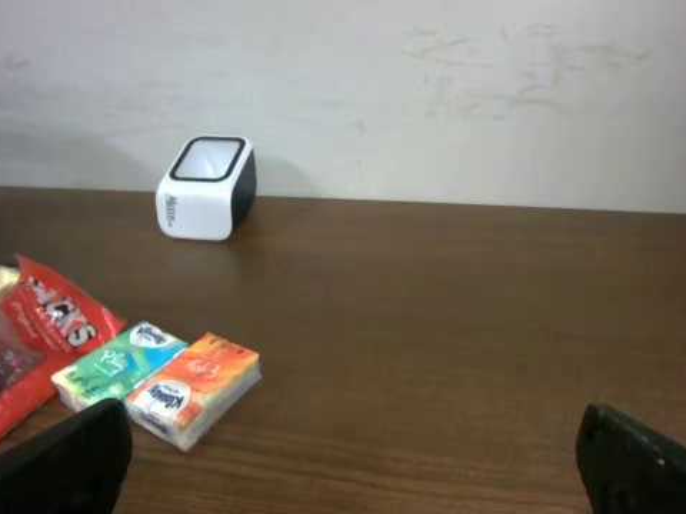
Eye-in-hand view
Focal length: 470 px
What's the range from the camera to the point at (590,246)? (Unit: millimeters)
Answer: Around 510 mm.
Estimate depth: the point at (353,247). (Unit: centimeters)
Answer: I'd estimate 51.6 cm.
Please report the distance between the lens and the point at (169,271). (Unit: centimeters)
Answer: 47.8 cm from the camera.
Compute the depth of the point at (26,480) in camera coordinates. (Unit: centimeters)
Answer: About 6.7 cm from the camera.
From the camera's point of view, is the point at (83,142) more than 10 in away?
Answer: Yes.
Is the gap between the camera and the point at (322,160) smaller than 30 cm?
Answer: No.
